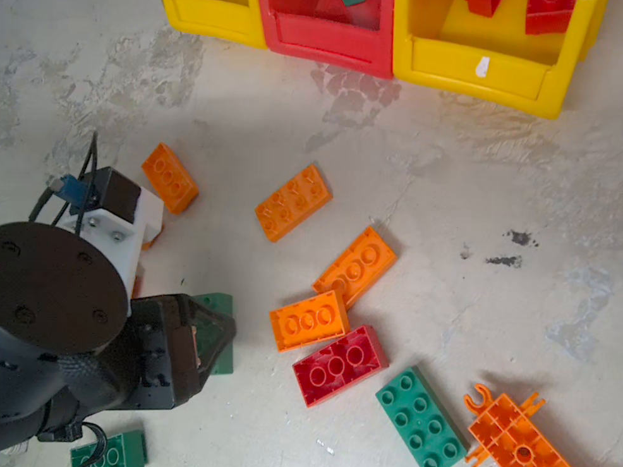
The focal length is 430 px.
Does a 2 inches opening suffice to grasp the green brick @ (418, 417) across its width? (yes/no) Yes
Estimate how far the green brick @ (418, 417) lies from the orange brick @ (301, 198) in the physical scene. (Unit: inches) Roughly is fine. Around 7 inches
